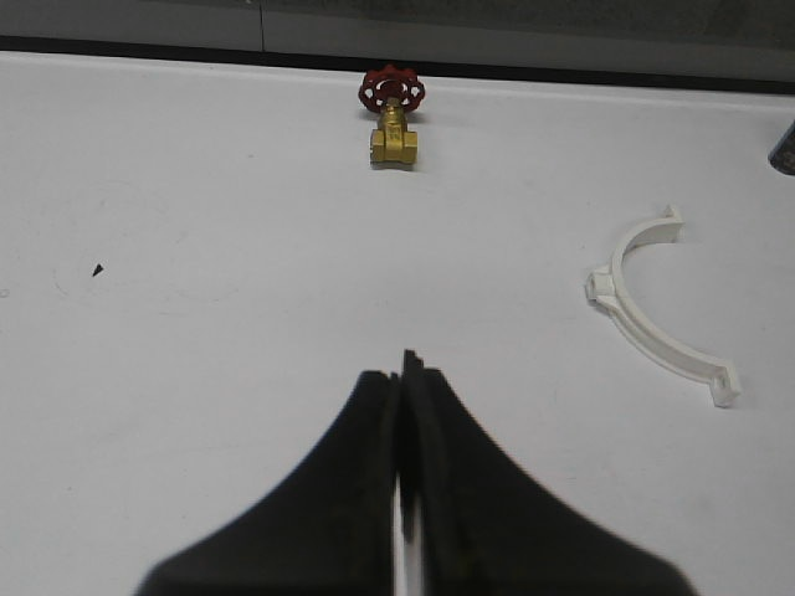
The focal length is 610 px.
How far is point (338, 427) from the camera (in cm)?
9.8
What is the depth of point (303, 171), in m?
0.46
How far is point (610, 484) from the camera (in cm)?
32.6
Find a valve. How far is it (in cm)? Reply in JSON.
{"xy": [390, 92], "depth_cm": 48.1}
